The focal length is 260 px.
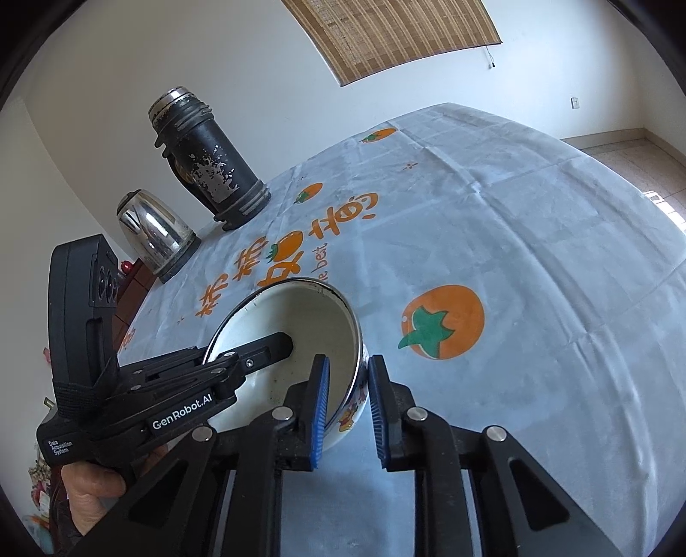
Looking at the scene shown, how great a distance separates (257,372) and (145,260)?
0.607m

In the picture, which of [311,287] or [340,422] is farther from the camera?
[311,287]

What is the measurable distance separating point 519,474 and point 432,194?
10.03 inches

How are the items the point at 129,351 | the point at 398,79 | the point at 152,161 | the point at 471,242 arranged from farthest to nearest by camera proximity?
the point at 152,161
the point at 398,79
the point at 129,351
the point at 471,242

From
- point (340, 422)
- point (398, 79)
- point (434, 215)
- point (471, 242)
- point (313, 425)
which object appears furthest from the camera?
point (398, 79)

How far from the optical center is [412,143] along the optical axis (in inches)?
14.73

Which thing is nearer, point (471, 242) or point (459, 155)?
point (471, 242)

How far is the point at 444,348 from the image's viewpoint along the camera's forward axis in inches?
5.61

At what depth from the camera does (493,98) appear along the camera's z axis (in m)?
1.185

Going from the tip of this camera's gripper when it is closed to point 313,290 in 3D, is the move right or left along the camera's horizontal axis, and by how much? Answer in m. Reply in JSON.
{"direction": "left", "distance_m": 0.021}

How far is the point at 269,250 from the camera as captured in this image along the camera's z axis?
13.26 inches

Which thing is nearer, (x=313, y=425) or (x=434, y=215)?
(x=313, y=425)

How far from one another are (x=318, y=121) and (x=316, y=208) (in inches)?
56.83

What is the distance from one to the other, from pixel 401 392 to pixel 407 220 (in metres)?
0.184

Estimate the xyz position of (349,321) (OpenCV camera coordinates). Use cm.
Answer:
(0.2, 1.3, 13.5)

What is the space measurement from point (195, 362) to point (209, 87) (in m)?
1.877

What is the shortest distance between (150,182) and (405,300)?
235.6 cm

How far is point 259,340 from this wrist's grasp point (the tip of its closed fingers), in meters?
0.067

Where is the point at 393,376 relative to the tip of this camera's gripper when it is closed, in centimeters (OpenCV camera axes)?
(2.7, 1.1, 1.7)

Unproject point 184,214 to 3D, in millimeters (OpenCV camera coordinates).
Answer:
(-1360, -676, 1843)

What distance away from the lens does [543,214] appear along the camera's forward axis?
0.531ft

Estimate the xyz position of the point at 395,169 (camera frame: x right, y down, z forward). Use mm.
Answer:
(68, -172, 328)

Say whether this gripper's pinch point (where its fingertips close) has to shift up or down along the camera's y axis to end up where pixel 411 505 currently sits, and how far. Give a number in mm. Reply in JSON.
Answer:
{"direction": "down", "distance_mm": 64}

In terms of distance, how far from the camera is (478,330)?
0.452 ft

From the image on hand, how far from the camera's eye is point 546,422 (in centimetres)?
8.7

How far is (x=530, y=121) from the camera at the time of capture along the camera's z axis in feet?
4.057

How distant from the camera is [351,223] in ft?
0.920
